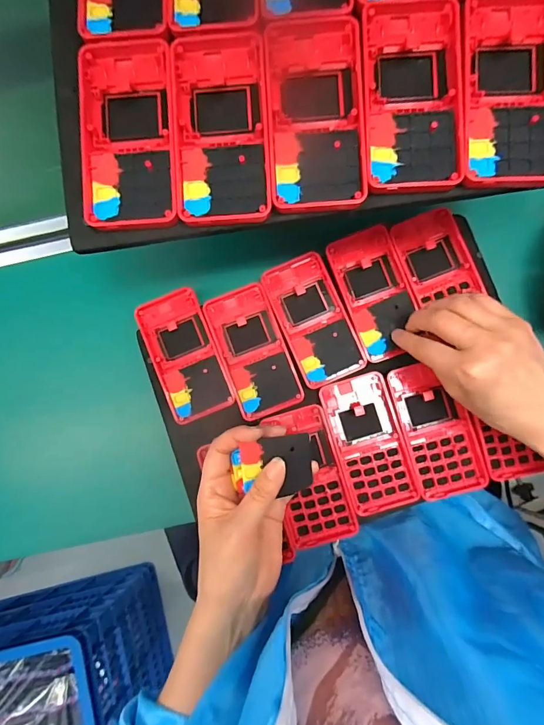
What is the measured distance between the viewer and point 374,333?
1.208 feet

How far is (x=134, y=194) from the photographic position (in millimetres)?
267

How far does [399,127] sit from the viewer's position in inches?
10.21

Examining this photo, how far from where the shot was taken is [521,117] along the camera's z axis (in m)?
0.254

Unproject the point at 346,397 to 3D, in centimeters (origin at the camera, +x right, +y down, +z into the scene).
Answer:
(7.1, 3.3, 37.4)

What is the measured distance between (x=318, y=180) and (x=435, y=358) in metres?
0.162

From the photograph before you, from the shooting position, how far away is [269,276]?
38.7 centimetres

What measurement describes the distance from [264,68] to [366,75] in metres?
0.067

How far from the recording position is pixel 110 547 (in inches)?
46.95

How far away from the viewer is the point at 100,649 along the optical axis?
79.0 centimetres

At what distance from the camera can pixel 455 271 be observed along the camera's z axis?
38.2cm

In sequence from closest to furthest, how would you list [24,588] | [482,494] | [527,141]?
[527,141] → [482,494] → [24,588]

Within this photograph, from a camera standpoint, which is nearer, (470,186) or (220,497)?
(470,186)

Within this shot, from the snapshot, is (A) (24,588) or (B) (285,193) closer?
(B) (285,193)

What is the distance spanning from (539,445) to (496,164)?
0.205 meters

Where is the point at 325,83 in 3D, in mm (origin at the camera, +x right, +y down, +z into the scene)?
(36, -191, 270)

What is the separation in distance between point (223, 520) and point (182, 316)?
193 mm

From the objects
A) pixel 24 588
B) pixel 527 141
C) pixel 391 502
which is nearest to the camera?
pixel 527 141

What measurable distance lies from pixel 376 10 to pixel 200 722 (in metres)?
0.478

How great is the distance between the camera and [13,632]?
0.895 meters

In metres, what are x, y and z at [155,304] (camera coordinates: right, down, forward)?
(-0.116, -0.058, 0.395)

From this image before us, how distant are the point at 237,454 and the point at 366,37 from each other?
0.302 meters
